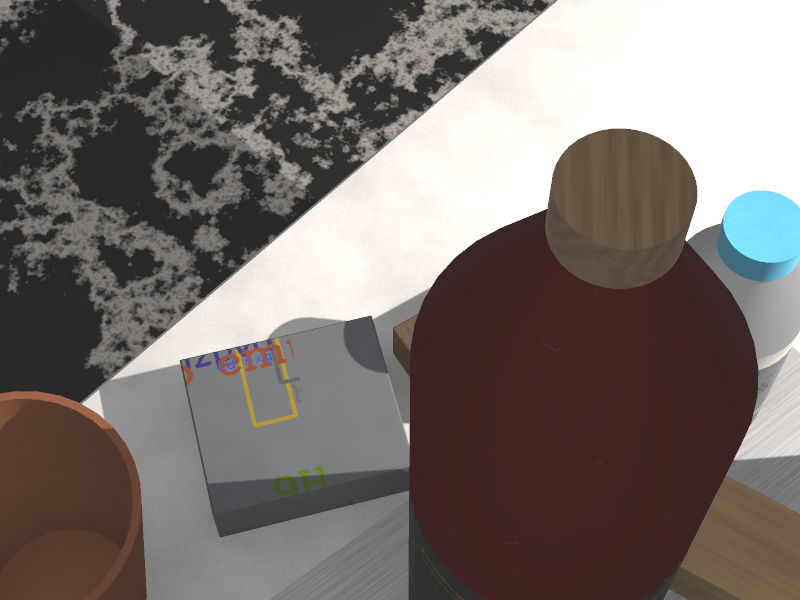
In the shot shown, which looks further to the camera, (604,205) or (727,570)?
(727,570)

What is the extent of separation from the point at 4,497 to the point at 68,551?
0.136 feet

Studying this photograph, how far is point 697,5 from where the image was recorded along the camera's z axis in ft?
2.377

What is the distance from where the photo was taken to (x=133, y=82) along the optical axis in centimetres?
159.4

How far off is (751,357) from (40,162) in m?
1.281

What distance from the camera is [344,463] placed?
57.6 cm

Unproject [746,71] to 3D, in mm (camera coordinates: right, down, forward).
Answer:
(168, -111, 704)

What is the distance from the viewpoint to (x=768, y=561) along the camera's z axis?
554mm

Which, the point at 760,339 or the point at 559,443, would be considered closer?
the point at 559,443

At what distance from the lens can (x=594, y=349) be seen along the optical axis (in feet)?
1.046

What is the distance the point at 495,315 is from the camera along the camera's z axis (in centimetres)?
33.4

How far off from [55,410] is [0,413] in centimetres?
2.0

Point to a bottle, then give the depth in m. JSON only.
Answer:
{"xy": [576, 390], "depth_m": 0.326}

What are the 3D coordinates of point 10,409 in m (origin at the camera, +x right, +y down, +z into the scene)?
(-0.138, 0.039, 0.516)

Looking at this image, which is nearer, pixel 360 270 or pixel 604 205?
pixel 604 205

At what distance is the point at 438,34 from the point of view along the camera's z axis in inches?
64.00

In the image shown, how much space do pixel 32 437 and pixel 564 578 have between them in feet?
0.766

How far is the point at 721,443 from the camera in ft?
1.145
